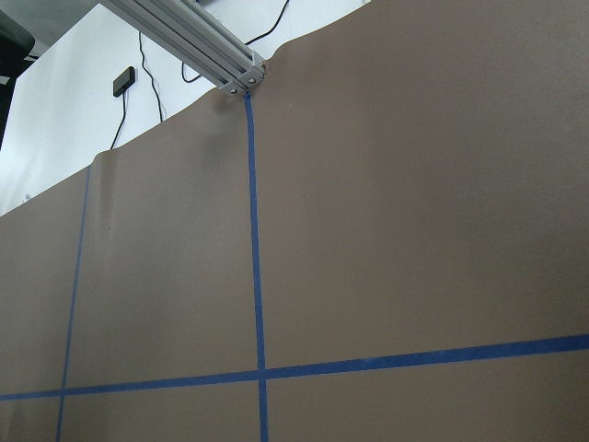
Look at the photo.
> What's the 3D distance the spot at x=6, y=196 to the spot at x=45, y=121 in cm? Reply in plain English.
Measured in 3D, the distance from the spot at x=6, y=196 to the spot at x=45, y=121 is 25.8 cm.
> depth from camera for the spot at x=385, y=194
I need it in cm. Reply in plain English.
The depth of the spot at x=385, y=194 is 42.2 cm.
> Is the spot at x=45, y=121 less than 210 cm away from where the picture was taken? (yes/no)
yes
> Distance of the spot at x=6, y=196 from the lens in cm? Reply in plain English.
The depth of the spot at x=6, y=196 is 127.9 cm.
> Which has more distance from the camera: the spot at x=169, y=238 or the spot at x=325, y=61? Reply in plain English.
Seen from the camera, of the spot at x=325, y=61 and the spot at x=169, y=238 the further one is the spot at x=169, y=238.
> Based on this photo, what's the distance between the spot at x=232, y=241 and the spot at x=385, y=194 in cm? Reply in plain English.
The real-world distance between the spot at x=232, y=241 and the spot at x=385, y=194 is approximately 20.5 cm.
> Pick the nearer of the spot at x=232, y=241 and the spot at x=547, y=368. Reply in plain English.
Measured from the camera, the closer of the spot at x=232, y=241 and the spot at x=547, y=368 is the spot at x=547, y=368.
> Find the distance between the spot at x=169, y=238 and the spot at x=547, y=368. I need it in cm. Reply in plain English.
The spot at x=169, y=238 and the spot at x=547, y=368 are 47.3 cm apart.
